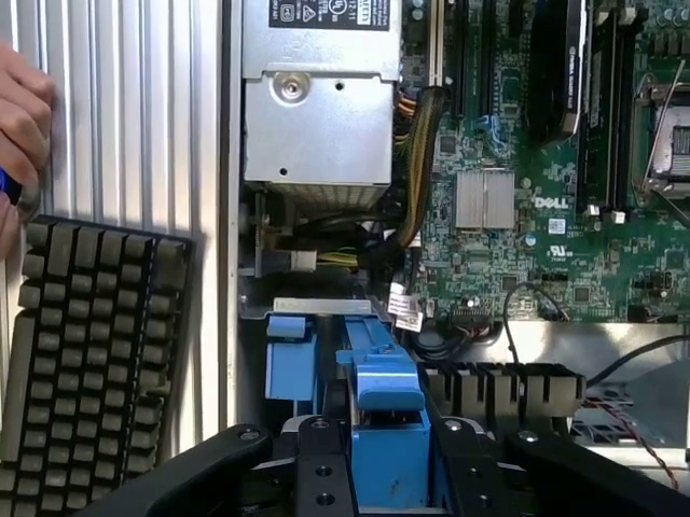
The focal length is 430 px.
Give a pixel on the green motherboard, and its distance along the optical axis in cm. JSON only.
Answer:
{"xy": [538, 215], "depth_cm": 33.1}

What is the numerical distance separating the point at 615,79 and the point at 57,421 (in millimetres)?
503

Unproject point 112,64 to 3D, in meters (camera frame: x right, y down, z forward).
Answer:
(-0.191, -0.164, 0.345)

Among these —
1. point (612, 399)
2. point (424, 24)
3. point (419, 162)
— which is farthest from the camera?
point (612, 399)

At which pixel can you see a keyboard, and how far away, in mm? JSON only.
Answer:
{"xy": [87, 345], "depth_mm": 326}

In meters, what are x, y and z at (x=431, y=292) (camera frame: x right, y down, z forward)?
(0.068, 0.023, 0.333)

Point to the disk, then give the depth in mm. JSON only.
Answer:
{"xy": [388, 421], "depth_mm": 120}

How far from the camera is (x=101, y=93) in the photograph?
0.347 m

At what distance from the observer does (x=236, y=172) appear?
178 millimetres

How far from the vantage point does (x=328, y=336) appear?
218mm

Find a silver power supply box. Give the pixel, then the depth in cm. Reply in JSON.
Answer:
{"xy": [318, 119], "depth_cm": 18.0}

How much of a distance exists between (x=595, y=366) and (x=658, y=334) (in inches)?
2.20

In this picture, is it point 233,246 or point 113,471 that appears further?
point 113,471

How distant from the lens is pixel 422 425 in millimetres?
116

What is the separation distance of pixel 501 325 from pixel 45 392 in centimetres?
36.4

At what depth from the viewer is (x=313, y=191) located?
206 mm

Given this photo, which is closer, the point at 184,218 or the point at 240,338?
the point at 240,338

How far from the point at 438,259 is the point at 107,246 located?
0.253 meters

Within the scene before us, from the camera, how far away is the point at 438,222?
0.330 m

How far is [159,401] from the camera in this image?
1.083ft

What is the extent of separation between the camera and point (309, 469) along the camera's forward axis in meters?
0.088

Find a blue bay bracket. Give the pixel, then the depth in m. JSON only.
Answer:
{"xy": [291, 361], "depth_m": 0.195}
